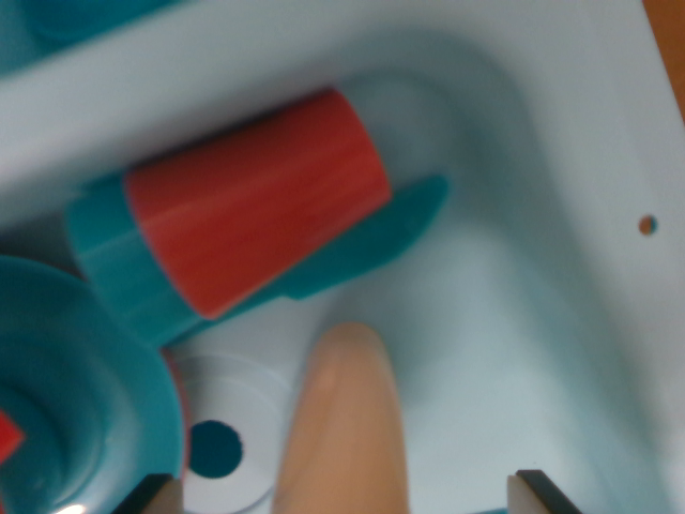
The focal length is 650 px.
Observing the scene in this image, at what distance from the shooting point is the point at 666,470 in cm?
13.2

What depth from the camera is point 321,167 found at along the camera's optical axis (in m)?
0.148

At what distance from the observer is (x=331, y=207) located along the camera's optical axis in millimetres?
151

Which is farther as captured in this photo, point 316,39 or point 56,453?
point 56,453

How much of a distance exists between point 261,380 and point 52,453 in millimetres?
57

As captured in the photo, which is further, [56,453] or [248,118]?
[56,453]

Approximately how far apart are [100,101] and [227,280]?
4.8cm

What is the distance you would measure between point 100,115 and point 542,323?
0.379ft

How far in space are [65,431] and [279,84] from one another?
113mm

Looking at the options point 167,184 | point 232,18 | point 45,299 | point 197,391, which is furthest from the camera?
point 197,391

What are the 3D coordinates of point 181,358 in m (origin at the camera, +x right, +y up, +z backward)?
(-0.047, -0.027, -0.187)

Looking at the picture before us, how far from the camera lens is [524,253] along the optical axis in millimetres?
160

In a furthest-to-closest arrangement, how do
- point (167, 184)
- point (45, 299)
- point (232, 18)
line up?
point (45, 299) → point (167, 184) → point (232, 18)

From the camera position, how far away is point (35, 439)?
16.6 centimetres

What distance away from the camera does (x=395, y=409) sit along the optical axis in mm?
135

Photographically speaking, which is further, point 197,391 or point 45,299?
point 197,391

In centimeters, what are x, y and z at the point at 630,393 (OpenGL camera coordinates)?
(5.6, -2.6, -13.1)

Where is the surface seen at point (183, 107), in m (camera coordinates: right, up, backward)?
(-0.030, 0.029, -0.122)

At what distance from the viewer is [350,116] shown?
148mm

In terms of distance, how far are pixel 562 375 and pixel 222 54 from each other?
0.116 meters

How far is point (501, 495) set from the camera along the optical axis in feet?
0.642

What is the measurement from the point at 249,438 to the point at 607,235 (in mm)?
119

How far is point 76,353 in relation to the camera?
173 mm
